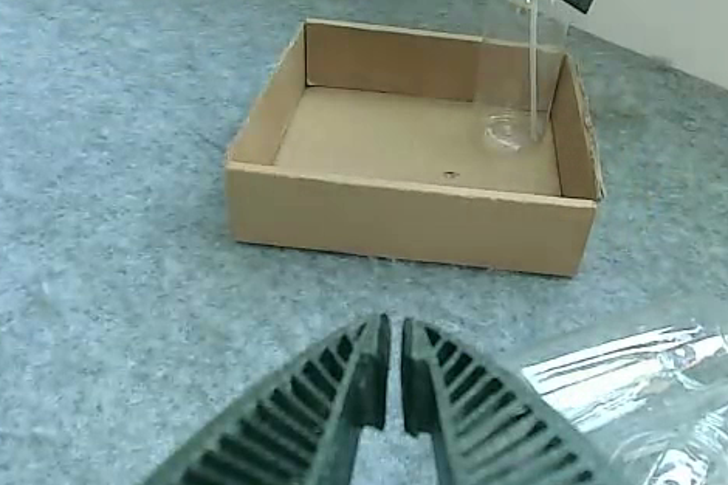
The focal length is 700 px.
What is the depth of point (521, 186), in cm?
35.4
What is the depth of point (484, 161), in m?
0.369
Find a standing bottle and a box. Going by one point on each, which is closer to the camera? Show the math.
Standing bottle: at (524, 58), depth: about 35.5 cm
Box: at (409, 205), depth: about 28.3 cm
Compare the depths: 28.3 < 35.5
Closer: box
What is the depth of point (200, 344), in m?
0.259
